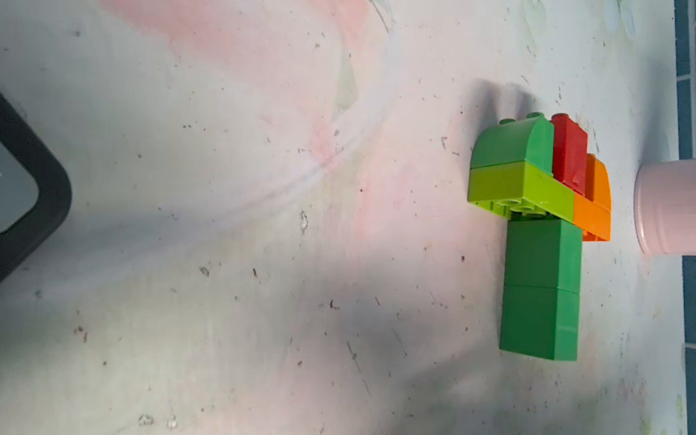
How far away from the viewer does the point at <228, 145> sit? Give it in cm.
approx. 15.3 cm

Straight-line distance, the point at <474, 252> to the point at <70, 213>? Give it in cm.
approx. 21.6 cm

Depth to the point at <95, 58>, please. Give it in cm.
approx. 12.2 cm

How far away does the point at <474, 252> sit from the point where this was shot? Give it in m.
approx. 0.266 m

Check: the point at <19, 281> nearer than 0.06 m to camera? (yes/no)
no

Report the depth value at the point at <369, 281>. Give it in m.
approx. 0.203 m

